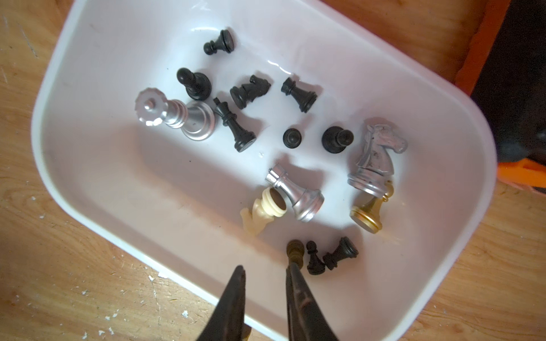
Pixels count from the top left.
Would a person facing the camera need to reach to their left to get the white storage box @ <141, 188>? No
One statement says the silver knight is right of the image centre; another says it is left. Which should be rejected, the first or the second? The second
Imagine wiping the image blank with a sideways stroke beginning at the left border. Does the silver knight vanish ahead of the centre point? No
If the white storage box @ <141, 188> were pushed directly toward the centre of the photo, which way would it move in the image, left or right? Right
